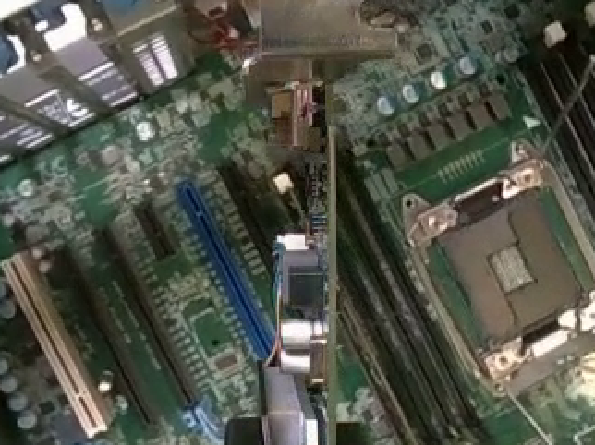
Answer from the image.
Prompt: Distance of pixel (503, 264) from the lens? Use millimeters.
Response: 336 mm

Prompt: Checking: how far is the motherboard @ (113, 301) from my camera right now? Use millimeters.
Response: 321 mm

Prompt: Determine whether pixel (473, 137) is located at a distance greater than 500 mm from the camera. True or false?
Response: false

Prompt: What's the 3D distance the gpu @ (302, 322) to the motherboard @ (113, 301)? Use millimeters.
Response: 195 mm

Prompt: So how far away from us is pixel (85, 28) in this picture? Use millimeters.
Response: 212 mm

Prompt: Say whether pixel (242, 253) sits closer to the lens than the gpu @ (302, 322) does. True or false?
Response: false

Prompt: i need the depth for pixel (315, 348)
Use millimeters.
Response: 145 mm

